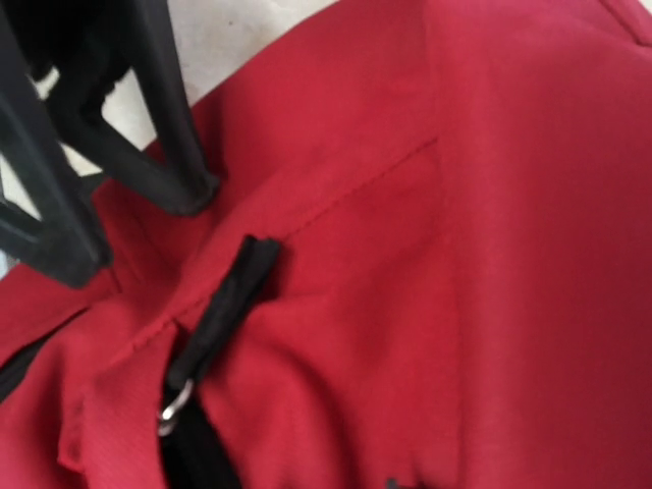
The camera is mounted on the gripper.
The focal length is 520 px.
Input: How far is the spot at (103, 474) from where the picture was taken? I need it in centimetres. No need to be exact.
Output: 11 centimetres
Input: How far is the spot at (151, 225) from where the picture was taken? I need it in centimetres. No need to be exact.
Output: 18 centimetres
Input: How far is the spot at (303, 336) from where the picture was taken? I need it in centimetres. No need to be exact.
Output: 14 centimetres
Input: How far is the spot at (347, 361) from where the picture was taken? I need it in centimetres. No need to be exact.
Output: 13 centimetres
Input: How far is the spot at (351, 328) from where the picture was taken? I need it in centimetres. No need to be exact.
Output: 13 centimetres
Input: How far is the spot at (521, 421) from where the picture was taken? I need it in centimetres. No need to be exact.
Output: 9 centimetres
